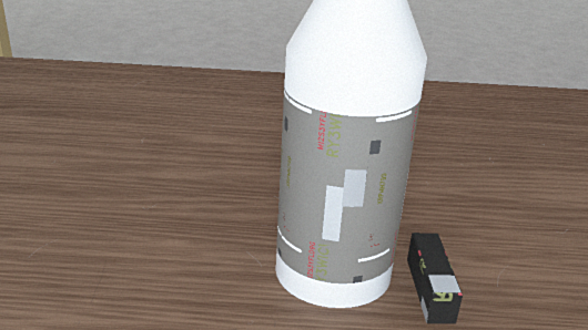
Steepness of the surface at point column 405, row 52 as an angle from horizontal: 63 degrees
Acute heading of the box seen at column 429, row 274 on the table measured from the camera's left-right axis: 88 degrees
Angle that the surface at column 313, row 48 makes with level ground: 63 degrees
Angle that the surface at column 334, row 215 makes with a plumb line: 0 degrees
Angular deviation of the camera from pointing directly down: 62 degrees
